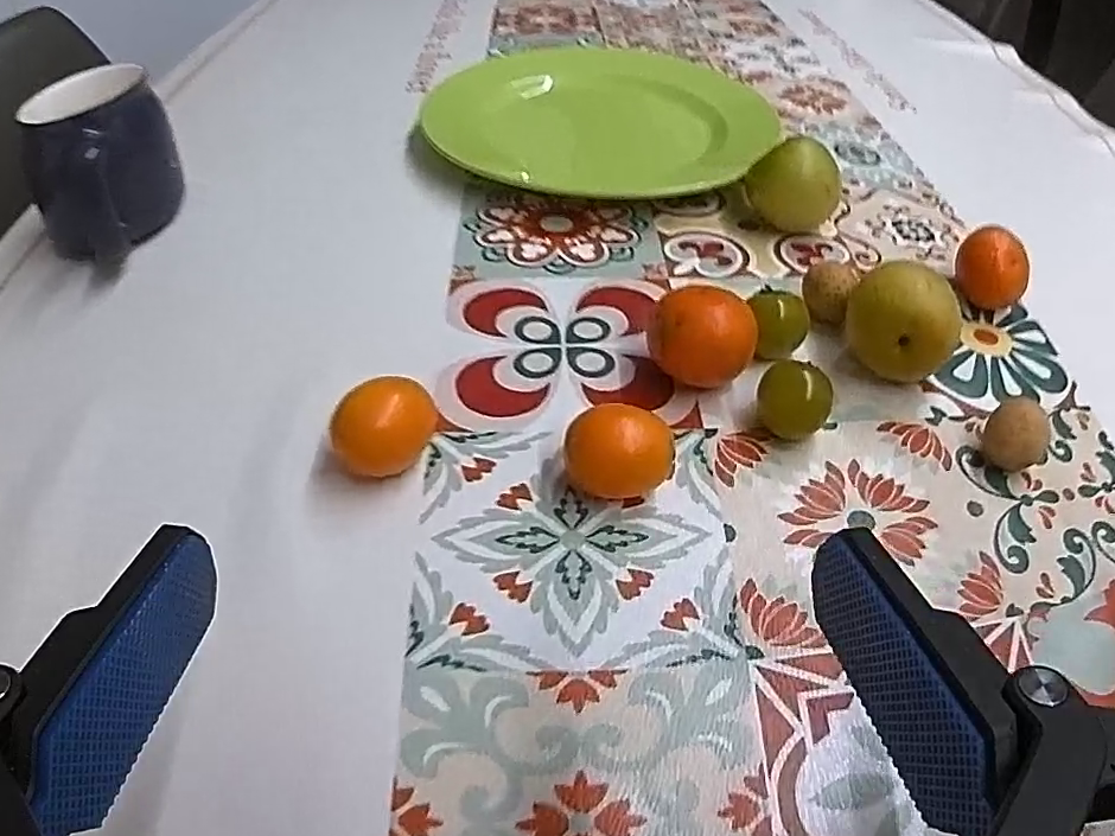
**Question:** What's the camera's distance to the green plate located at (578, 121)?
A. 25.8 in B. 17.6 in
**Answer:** B.

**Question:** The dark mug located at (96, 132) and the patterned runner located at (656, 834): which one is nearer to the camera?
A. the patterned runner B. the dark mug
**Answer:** A.

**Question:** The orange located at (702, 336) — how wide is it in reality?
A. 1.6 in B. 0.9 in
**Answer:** A.

